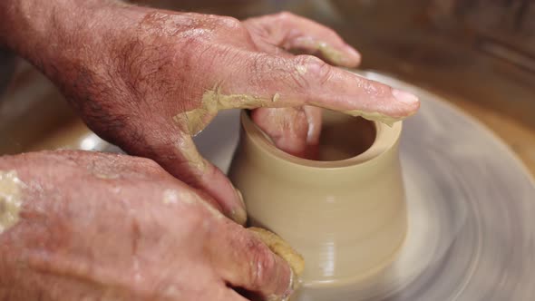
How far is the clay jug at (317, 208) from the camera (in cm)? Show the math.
Endpoints: (228, 175), (402, 175)
Actual size ~ 7.4 cm
Size in the image = 402 - 228 = 174 px
Focal length ~ 1170 px
Distance from the camera = focal length * actual size / size in the image = 1170 * 7.4 / 174 = 49.8 cm
